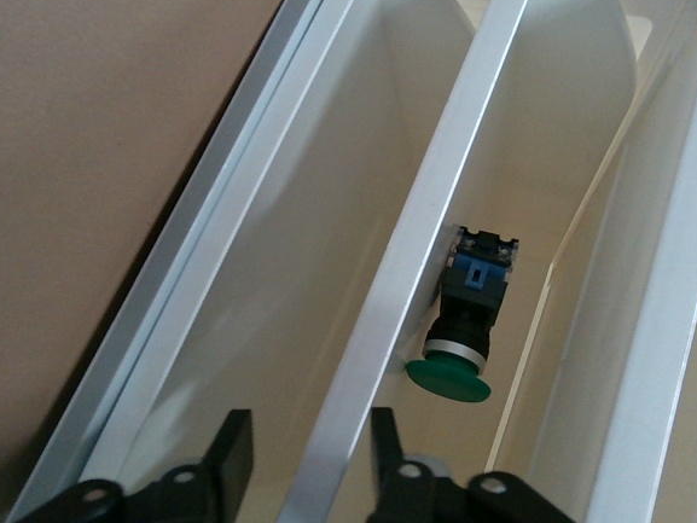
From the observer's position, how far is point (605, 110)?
23.5cm

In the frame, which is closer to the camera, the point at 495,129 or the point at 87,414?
the point at 87,414

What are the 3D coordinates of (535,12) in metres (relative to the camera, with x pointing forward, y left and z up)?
(0.189, -0.076, 0.101)

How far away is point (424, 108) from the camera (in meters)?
0.28

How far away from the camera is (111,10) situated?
121mm

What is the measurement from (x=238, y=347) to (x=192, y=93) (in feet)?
0.32

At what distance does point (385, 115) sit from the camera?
0.837 ft

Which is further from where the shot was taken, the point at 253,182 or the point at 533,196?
the point at 533,196

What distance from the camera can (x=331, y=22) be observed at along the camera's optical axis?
175 millimetres

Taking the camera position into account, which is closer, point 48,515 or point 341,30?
point 48,515

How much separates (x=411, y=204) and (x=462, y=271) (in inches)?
3.50

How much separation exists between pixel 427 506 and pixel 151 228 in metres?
0.12

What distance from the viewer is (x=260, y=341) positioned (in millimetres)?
204

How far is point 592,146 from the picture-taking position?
0.27 m

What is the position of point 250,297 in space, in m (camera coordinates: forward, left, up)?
(0.183, 0.038, -0.014)

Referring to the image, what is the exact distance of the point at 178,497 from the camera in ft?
0.35

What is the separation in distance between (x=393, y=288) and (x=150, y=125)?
3.56 inches
